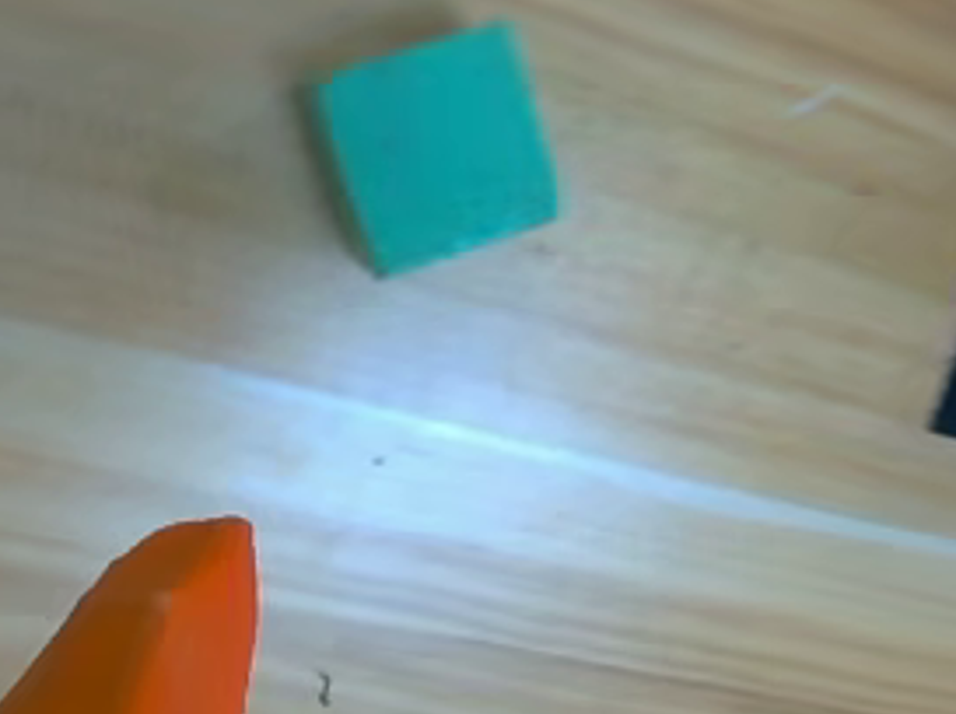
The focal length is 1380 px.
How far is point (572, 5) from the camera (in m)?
0.306
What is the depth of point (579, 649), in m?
0.346
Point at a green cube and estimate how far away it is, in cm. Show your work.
Pixel: (435, 145)
Opposite edges: (407, 49), (472, 245)
Size in the image = sqrt((472 - 407)^2 + (245 - 49)^2) = 206 px
Real size: about 3.9 cm
Depth = focal length * real size / size in the image = 1380 * 3.9 / 206 = 26.1 cm
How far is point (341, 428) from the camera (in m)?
0.316
